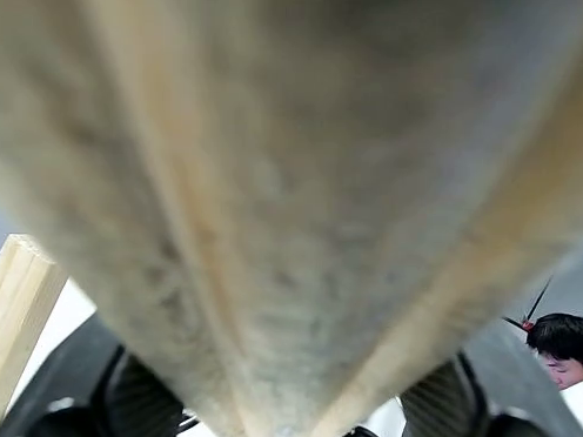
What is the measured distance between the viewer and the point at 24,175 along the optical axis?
0.037 m

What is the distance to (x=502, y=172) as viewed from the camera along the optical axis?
1.44 inches

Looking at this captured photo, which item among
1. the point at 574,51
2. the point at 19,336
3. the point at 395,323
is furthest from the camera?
the point at 19,336

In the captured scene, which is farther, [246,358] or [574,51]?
[246,358]

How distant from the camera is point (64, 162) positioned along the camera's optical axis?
37 mm

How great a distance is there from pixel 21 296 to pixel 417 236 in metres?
0.241

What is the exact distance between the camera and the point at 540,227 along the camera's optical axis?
3.9 centimetres

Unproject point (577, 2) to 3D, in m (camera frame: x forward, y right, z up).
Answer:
(0.028, 0.023, 0.017)

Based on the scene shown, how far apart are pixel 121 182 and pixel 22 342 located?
0.760 feet

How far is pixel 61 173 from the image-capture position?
1.50 inches

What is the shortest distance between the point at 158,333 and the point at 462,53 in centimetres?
5.2

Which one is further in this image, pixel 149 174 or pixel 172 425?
pixel 172 425

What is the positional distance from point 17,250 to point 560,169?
0.261 metres

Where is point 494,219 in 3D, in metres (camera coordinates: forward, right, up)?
(0.040, 0.023, 0.000)

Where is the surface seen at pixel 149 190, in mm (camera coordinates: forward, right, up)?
(39, -15, 3)

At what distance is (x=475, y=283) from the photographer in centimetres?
4.5

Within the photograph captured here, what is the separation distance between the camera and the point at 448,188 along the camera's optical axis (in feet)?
0.122

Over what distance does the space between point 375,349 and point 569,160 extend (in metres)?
0.037

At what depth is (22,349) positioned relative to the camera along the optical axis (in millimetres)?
211

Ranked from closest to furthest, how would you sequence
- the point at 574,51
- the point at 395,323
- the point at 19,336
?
1. the point at 574,51
2. the point at 395,323
3. the point at 19,336

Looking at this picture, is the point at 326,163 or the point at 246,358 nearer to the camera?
the point at 326,163

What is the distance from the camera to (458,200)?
0.125 feet
